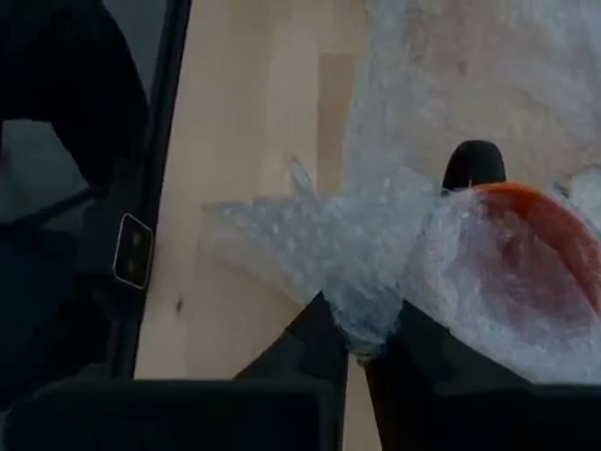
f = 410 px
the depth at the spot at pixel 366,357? roughly 3.5 inches
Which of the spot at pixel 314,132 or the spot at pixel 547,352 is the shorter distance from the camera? the spot at pixel 547,352
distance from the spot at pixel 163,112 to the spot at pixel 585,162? roughly 14.0 inches
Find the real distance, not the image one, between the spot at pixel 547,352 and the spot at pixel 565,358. roughly 0.3 inches
